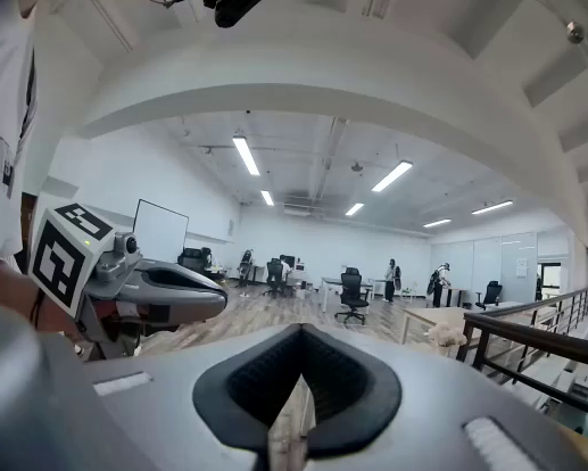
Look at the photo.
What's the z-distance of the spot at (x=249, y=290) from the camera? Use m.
5.055 m

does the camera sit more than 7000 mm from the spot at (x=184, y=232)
no

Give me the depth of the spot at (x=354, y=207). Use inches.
182.9 in

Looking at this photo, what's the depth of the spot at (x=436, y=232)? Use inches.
204.8 in

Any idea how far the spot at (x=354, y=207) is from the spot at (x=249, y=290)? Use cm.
395.1 cm

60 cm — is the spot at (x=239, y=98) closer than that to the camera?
no

